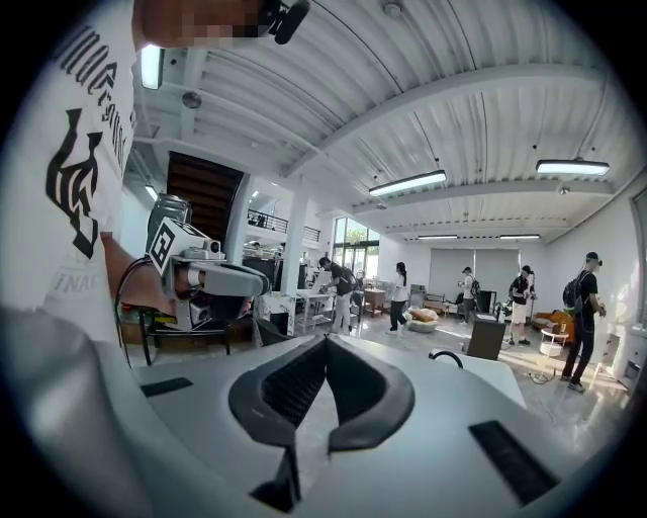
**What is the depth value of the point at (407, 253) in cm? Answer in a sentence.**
The point at (407, 253) sits 546 cm from the camera.

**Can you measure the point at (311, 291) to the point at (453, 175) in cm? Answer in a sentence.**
The distance of the point at (311, 291) from the point at (453, 175) is about 325 cm.

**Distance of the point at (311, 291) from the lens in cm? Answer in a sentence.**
The point at (311, 291) is at a depth of 292 cm.

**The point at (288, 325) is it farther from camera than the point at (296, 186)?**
No.

